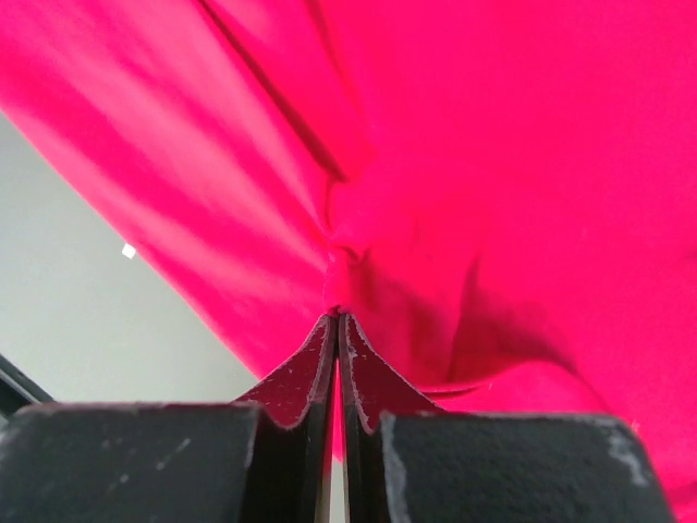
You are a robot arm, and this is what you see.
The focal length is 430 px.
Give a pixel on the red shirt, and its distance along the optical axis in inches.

(x=490, y=142), 6.0 inches

